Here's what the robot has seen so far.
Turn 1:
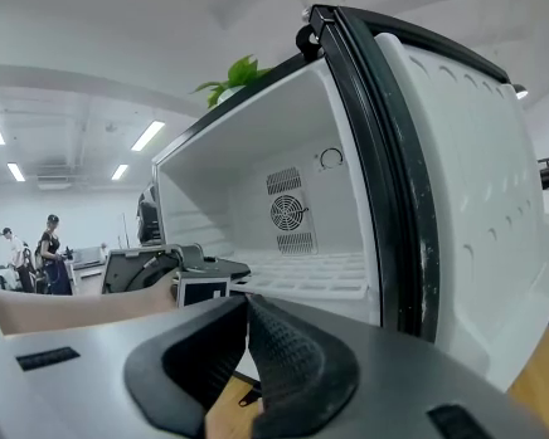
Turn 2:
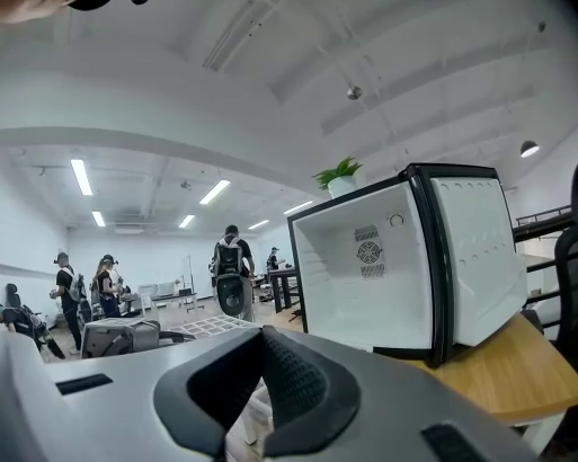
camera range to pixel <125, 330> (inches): 4.5
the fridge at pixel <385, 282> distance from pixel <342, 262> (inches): 7.2
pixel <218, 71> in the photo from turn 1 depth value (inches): 66.2
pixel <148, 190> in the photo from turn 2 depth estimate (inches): 123.3
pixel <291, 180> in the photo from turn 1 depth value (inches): 16.5
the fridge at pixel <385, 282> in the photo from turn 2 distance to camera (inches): 22.7
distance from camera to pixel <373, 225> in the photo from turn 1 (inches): 6.1
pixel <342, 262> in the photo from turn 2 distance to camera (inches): 27.1
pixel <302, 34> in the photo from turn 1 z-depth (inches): 5.4
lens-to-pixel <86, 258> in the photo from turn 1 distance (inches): 78.2
